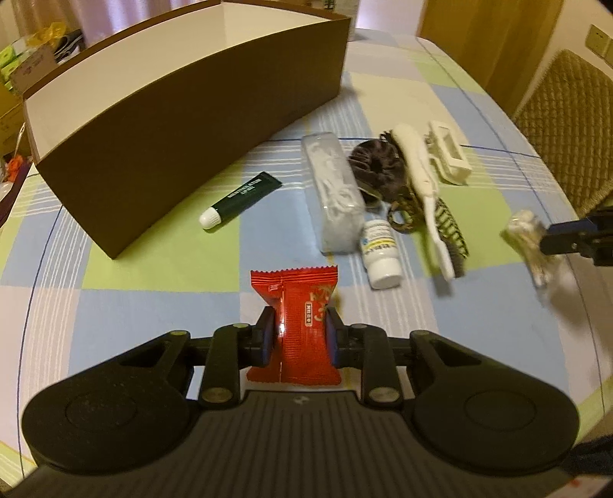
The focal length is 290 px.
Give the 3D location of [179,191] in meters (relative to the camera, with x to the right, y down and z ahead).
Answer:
(-0.109, -0.046, 0.234)

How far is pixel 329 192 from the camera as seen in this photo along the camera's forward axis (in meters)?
0.184

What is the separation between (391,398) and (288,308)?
84 mm

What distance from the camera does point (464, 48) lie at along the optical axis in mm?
572

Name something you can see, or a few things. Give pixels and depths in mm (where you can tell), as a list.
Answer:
- white toothbrush (421,188): 216 mm
- red snack packet (295,326): 133 mm
- white hair clip (448,157): 260 mm
- clear floss-pick case (333,192)
- dark green tube (241,201): 237 mm
- dark scrunchie (377,167): 241 mm

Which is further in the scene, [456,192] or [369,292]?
[456,192]

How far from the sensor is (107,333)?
0.173 metres

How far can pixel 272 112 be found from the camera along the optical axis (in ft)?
0.885

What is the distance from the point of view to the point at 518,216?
22.2 cm

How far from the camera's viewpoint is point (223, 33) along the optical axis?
374mm

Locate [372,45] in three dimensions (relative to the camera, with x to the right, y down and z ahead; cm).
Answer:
(14.6, -41.4, 47.9)

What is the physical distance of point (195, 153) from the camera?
0.726 feet

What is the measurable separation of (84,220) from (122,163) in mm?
50

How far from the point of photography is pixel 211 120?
212 mm

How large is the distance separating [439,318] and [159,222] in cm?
24.8

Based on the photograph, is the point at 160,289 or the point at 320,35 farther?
the point at 320,35

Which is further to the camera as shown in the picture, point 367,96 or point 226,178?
point 367,96

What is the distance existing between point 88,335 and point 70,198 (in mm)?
107
